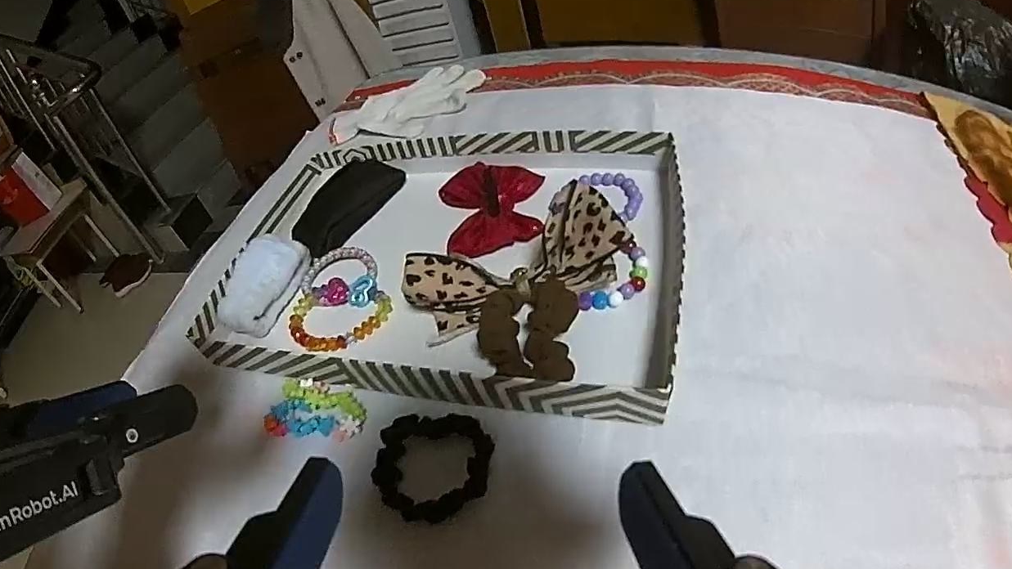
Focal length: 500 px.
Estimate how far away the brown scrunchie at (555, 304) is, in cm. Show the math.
Physical size ≈ 5.0 cm
Edges: (478, 324), (567, 330)
Size in pixels = √((567 − 478)² + (330 − 324)²) = 89 px
Distance from the camera = focal length × physical size ÷ size in pixels = 500 × 5.0 ÷ 89 = 28.1 cm
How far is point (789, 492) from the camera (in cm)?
20.4
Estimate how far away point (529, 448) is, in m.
0.256
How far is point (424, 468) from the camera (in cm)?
26.1
